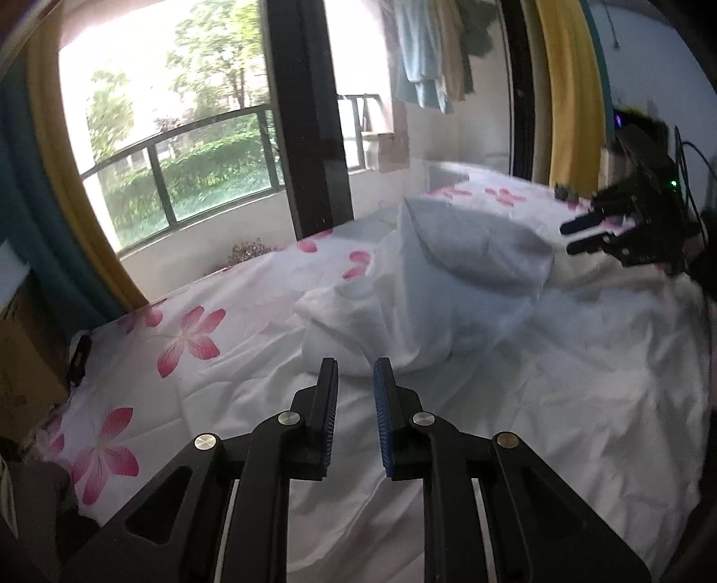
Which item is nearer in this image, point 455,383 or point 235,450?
point 235,450

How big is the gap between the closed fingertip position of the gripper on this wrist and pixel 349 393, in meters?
0.061

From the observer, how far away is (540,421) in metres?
0.139

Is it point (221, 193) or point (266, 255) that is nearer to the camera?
point (266, 255)

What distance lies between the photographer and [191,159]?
1307 mm

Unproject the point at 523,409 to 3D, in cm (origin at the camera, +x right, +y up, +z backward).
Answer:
(11.4, -7.9, -15.0)

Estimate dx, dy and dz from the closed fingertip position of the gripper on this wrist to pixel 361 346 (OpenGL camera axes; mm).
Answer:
(4, 2, -41)

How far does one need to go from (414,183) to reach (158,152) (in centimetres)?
191.2

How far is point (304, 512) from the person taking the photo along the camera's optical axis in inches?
4.45

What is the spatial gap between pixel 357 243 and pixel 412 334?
0.241 m

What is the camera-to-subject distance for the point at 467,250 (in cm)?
18.5

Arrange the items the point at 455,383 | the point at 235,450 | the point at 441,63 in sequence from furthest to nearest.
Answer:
the point at 441,63
the point at 455,383
the point at 235,450

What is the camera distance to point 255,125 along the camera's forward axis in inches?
56.44

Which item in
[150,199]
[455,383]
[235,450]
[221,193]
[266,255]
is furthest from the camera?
[221,193]

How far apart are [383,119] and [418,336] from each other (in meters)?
2.099

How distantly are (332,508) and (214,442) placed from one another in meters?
0.093

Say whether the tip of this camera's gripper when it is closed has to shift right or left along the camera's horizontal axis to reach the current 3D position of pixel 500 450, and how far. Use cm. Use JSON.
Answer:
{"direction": "right", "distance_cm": 4.0}

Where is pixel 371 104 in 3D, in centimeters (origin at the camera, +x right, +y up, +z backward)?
(11.9, 139.3, -170.3)

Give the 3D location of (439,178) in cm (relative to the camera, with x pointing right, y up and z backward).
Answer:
(67.4, 91.0, -200.4)

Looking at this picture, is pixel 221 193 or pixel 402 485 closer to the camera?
pixel 402 485

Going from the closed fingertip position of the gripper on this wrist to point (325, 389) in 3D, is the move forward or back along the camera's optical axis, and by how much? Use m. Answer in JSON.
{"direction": "back", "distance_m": 0.033}

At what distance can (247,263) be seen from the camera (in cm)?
37.3

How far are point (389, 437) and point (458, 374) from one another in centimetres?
12.9

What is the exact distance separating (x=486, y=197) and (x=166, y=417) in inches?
23.54

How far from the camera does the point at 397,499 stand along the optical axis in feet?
0.391

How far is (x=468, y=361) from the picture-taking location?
191 millimetres

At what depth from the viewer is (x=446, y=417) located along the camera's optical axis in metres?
0.157
